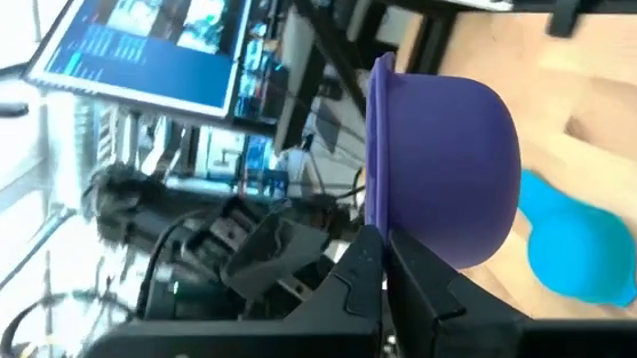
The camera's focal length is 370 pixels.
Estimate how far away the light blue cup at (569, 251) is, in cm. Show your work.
Physical size ≈ 6.4 cm
Opposite edges: (551, 289), (593, 205)
Size in pixels = √((593 − 551)² + (289 − 205)²) = 94 px
Distance = focal length × physical size / size in pixels = 370 × 6.4 / 94 = 25.2 cm
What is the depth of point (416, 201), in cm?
11.0
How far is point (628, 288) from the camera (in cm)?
22.5
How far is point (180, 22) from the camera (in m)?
0.951
